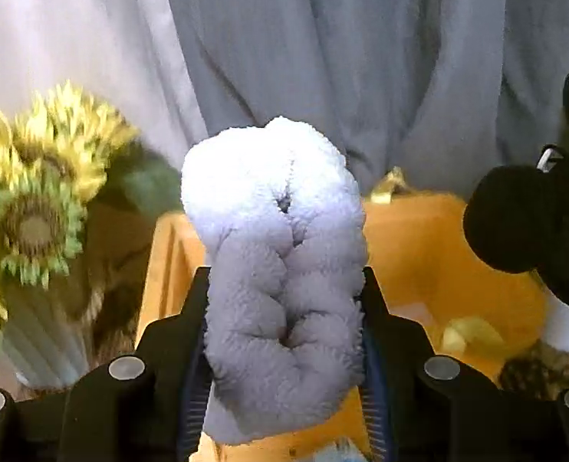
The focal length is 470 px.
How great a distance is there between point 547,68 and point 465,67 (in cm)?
13.3

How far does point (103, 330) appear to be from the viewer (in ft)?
1.606

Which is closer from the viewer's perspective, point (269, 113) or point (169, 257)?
point (169, 257)

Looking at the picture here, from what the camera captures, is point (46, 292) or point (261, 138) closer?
point (261, 138)

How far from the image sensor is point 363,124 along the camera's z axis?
1.542ft

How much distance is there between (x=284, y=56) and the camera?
39.8cm

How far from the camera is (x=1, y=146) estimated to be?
28.8 centimetres

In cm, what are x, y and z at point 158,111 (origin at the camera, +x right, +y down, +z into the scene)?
(-12.5, -11.6, 44.4)

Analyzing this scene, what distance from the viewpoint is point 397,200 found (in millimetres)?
448

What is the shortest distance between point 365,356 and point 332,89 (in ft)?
1.251

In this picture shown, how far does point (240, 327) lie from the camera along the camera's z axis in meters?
0.093

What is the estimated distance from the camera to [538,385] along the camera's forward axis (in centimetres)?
40.8

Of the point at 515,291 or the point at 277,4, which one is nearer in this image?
the point at 515,291

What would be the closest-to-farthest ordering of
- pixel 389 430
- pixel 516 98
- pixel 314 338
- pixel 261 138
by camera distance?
pixel 389 430
pixel 314 338
pixel 261 138
pixel 516 98

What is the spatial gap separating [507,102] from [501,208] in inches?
17.28

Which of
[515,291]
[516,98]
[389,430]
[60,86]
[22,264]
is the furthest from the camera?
[516,98]

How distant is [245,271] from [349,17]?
0.358 meters

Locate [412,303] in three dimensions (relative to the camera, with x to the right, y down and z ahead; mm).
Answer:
(139, 82, 502)

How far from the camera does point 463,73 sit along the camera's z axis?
15.27 inches

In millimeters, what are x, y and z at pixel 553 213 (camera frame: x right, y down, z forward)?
(88, -3, 138)

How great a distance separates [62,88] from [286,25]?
0.227 metres

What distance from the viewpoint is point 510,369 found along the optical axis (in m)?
0.433

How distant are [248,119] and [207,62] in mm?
79
